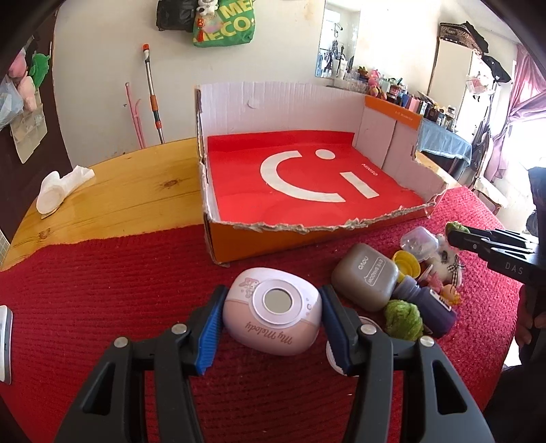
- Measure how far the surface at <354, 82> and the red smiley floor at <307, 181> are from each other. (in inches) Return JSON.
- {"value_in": 52}
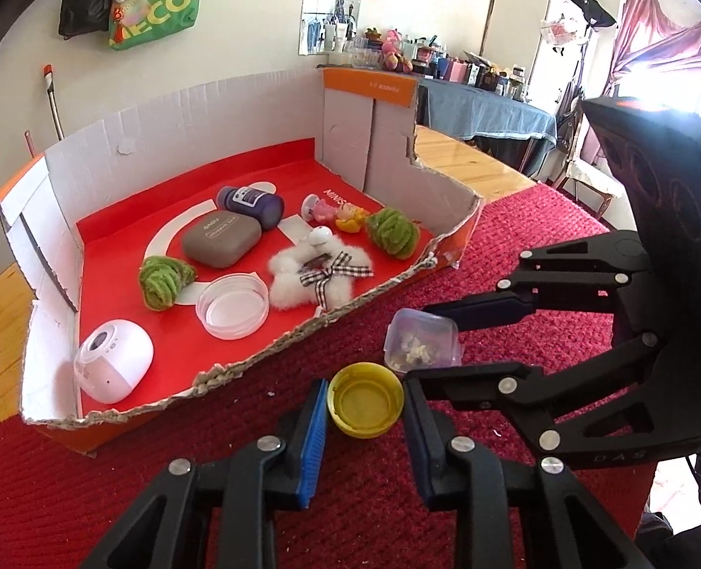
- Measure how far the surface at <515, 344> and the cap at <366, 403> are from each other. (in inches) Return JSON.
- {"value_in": 4}
